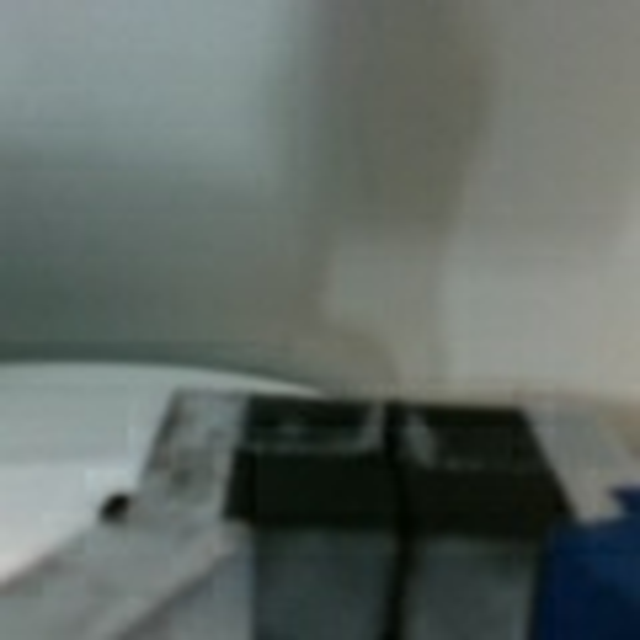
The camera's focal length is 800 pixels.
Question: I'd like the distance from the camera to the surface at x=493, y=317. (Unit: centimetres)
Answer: 8.0

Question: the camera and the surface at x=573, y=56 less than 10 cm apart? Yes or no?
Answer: Yes.

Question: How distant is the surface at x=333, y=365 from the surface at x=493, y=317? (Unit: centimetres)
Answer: 1.7

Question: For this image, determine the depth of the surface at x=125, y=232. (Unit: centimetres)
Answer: 7.5

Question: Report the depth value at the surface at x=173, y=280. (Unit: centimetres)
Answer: 7.8

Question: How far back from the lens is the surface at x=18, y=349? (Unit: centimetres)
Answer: 7.9

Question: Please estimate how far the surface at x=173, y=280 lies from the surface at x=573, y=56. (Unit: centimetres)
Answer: 4.1

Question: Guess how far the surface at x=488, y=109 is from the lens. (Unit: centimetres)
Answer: 7.0

